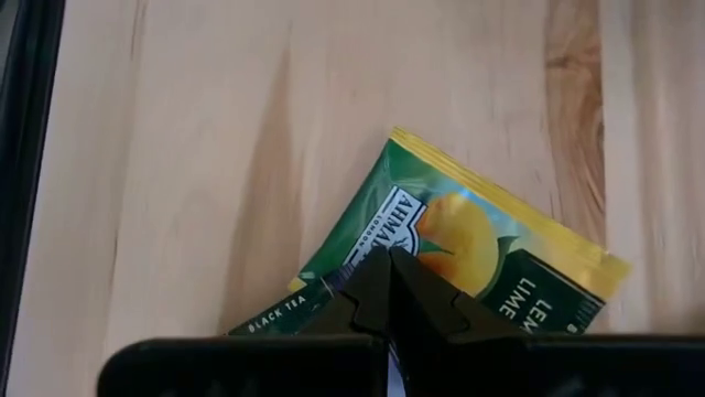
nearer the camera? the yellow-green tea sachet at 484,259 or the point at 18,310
the yellow-green tea sachet at 484,259
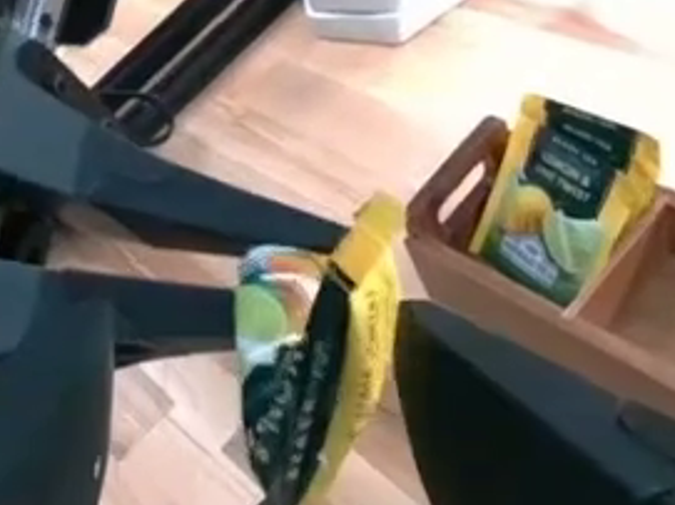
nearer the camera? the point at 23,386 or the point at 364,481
the point at 23,386
